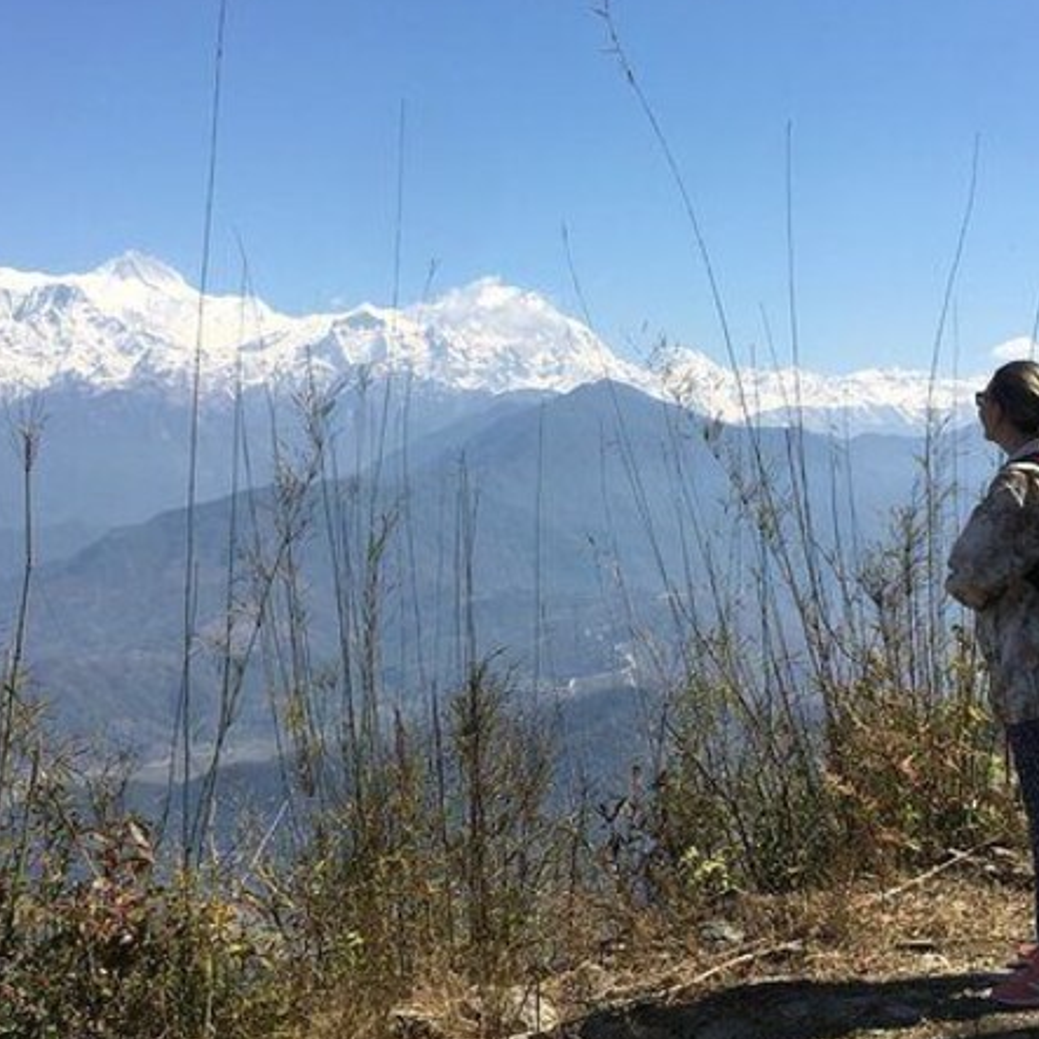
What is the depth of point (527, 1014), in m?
3.29
